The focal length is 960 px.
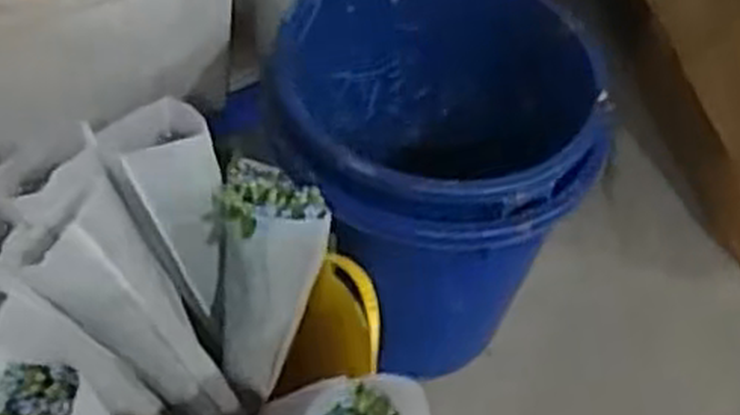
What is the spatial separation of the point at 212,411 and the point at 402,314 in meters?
0.278

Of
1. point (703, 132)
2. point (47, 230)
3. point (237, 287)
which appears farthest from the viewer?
point (703, 132)

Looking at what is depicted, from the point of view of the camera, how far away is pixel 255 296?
1.177 meters

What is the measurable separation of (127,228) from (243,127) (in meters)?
0.561

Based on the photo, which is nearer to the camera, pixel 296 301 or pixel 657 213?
pixel 296 301

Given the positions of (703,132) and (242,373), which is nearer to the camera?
(242,373)

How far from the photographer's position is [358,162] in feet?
3.744

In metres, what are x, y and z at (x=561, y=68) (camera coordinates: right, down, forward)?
(0.289, -0.210, 1.437)

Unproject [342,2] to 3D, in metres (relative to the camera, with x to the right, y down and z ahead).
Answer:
(-0.039, -0.289, 1.352)

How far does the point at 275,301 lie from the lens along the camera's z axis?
1.179 meters

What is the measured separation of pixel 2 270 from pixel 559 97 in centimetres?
84.5

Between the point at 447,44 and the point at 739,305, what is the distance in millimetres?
683

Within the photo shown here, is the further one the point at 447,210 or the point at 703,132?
the point at 703,132

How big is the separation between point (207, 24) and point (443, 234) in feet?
1.385

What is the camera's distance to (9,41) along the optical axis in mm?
1217

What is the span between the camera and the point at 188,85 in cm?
132.2

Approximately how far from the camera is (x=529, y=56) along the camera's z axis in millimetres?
1432

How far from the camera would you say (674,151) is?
5.877ft

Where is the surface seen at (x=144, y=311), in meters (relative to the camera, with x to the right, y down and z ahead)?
(-0.255, 0.118, 1.095)

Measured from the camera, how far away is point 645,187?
1.813 meters

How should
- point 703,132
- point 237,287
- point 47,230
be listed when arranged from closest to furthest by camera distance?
point 47,230 → point 237,287 → point 703,132

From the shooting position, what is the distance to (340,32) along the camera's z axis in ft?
4.543

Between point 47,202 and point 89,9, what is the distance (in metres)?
0.293
